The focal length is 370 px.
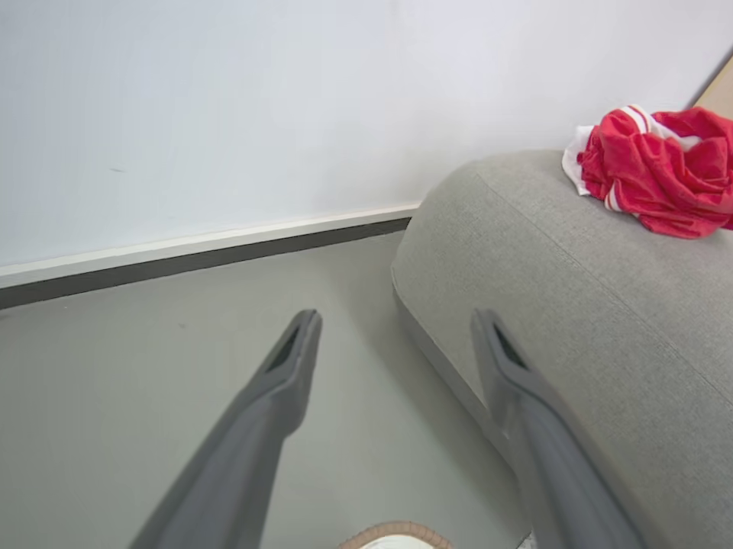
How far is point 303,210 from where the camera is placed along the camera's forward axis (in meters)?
0.706

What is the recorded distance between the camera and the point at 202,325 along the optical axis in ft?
1.935

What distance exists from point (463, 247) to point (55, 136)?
486mm

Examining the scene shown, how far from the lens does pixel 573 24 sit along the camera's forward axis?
71.5 cm

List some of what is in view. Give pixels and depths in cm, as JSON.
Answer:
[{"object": "seat", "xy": [622, 321], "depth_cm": 34.8}, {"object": "clothing", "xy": [674, 172], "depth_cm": 38.7}, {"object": "dark baseboard", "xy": [163, 264], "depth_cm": 61.6}]

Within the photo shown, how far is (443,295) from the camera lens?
50.5 cm

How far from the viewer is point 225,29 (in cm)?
44.1

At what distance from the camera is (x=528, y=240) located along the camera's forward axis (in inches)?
16.23

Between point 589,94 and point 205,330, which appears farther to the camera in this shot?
point 589,94

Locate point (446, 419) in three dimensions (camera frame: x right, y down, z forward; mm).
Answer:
(128, 232, 577)

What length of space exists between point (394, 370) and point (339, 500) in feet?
0.724

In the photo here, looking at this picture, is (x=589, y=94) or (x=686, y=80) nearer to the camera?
(x=589, y=94)

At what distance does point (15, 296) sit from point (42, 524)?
31.3 cm

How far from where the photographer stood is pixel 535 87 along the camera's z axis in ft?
2.607

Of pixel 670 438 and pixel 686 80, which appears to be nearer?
pixel 670 438

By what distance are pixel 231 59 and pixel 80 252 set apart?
339mm

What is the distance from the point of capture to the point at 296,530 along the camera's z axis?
0.421m

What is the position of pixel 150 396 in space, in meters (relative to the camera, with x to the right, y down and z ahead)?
(-0.285, 0.161, 0.492)
